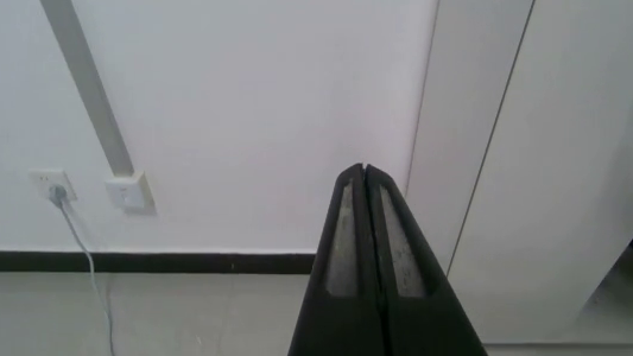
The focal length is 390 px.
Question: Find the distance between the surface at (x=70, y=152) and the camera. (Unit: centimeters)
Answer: 69.5 cm, roughly.

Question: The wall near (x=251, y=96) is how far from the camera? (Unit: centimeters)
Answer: Roughly 63.7 cm from the viewpoint.

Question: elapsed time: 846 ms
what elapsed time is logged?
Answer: The logged elapsed time is 846 ms.

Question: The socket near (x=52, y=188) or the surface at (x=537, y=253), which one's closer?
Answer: The surface at (x=537, y=253), I think.

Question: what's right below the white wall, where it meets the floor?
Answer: A dark baseboard strip runs along the bottom of the wall.

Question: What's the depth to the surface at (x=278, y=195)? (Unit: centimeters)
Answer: Estimated at 74.3 cm.

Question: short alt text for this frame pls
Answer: Black gripper facing a plain white wall

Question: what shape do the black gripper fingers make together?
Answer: Together they form a tall, narrow triangle that tapers toward the top.

